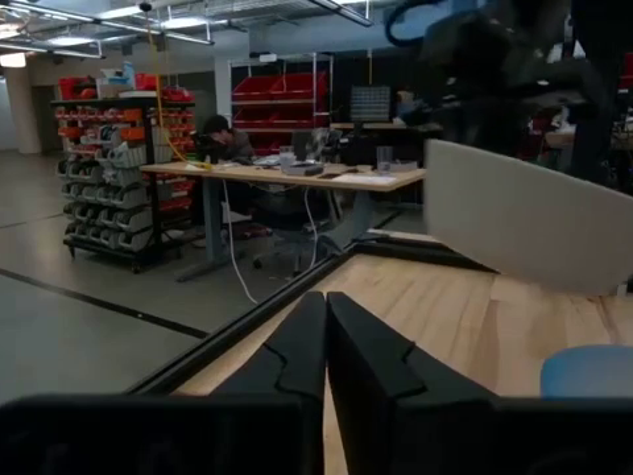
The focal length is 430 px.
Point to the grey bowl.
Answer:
(540,217)

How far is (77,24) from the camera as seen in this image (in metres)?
5.072

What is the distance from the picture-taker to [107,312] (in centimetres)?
250.5

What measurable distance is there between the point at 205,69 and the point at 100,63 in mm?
1315

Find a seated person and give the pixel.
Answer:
(218,132)

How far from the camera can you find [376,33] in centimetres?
527.9

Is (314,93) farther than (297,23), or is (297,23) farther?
(297,23)

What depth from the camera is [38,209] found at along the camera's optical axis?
4.715 metres

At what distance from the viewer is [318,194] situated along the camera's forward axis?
2.783 m

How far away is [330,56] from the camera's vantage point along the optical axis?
4908 millimetres

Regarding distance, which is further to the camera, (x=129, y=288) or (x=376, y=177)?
(x=129, y=288)

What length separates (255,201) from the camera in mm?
2963

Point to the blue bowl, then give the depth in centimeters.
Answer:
(627,372), 36.9 centimeters

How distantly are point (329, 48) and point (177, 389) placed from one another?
5.573m

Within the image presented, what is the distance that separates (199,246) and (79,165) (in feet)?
3.797

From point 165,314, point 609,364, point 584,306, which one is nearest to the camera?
point 609,364

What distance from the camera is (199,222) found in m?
3.617

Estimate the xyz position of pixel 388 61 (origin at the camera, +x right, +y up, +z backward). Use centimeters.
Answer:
(77.2, 190.9, -468.2)

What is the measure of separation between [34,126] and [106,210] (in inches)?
121.57

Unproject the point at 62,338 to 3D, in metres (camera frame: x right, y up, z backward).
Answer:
(-1.361, -0.540, -2.196)
